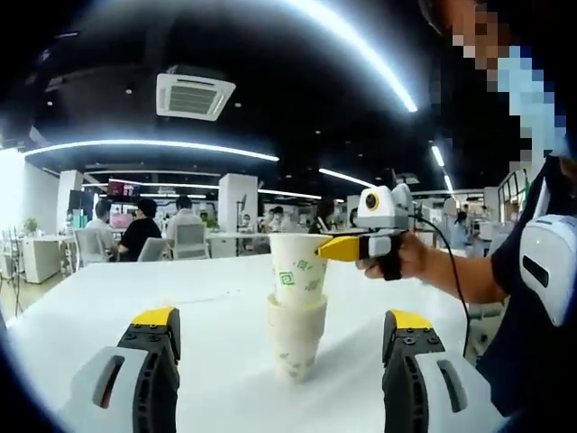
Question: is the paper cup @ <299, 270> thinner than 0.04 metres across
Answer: nope

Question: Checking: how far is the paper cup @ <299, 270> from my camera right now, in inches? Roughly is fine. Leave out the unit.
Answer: 7

